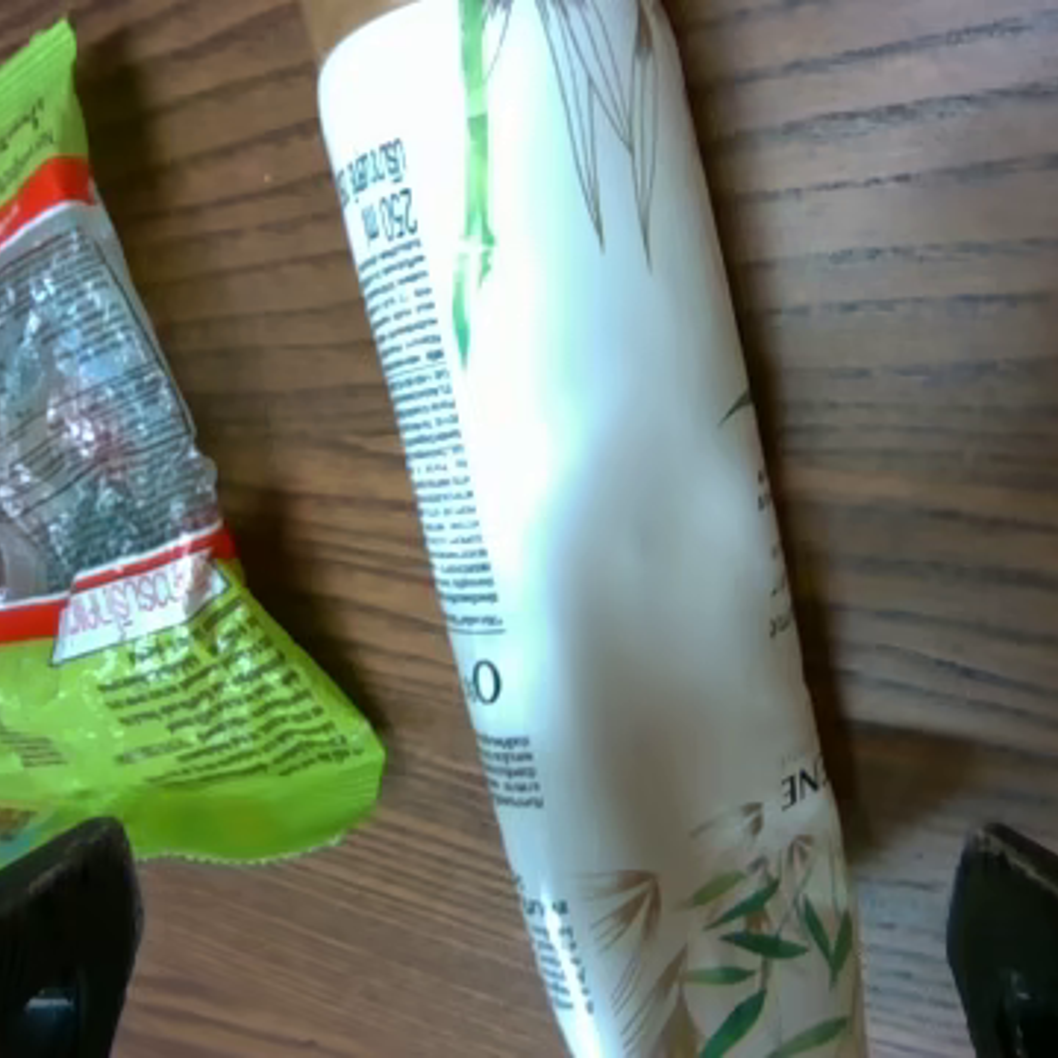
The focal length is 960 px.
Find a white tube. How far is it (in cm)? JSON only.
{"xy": [509, 136], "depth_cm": 11.3}
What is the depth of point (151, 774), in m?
0.211
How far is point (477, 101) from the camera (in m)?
0.113
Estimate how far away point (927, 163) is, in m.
0.135
